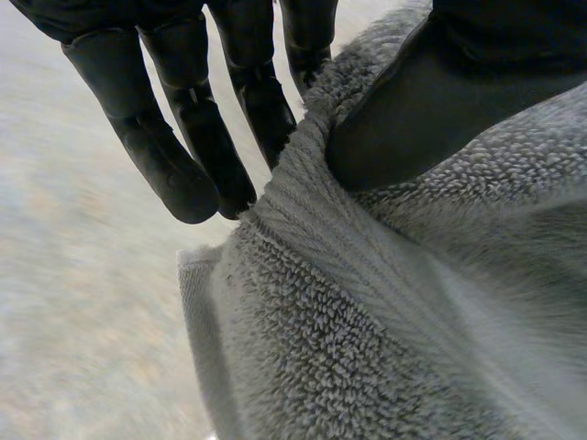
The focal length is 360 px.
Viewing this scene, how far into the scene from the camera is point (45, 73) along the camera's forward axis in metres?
0.51

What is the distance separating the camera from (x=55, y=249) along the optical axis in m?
0.51

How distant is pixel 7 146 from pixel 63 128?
74mm

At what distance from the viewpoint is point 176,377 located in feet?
1.82

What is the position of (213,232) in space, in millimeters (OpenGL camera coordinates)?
(-130, -15, -579)

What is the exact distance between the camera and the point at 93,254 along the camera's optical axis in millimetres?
524

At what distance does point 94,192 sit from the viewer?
527 millimetres

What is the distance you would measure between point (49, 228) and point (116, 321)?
0.16 m

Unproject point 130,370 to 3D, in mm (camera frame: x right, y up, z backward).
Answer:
(-245, -222, -535)

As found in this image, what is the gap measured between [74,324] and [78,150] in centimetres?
25.2

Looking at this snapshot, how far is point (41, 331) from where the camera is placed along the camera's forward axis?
1.647 feet

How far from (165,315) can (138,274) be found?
0.07 metres

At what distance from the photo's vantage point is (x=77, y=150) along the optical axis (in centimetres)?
52.1

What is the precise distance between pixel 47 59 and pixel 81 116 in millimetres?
90

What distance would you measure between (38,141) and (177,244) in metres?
0.24

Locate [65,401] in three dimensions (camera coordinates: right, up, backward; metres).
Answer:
(-0.326, -0.254, -0.508)

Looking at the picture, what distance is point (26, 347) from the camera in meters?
0.50

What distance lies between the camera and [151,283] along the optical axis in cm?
54.8
